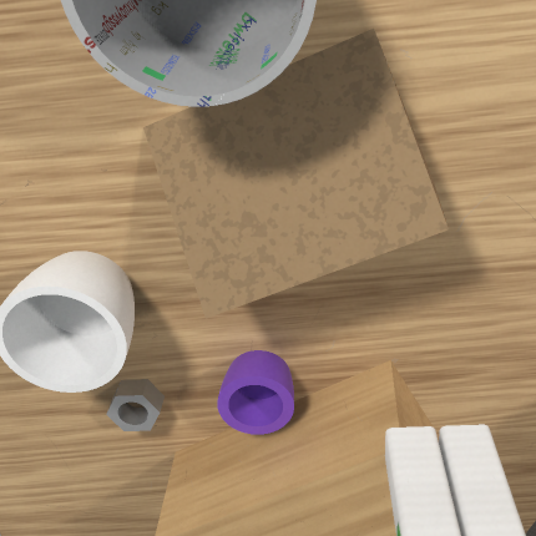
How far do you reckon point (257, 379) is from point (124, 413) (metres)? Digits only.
0.066
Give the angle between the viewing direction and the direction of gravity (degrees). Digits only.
32
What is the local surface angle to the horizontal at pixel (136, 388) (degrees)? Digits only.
89
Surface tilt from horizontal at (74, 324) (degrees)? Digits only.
0
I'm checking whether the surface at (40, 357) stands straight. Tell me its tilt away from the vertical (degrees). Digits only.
5
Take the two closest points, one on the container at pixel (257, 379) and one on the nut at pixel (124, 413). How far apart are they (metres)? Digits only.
0.027
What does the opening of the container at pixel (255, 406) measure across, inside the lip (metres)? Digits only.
0.021
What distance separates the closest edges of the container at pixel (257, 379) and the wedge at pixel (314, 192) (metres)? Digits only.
0.042
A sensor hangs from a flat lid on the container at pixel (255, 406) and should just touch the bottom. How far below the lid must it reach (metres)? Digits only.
0.014
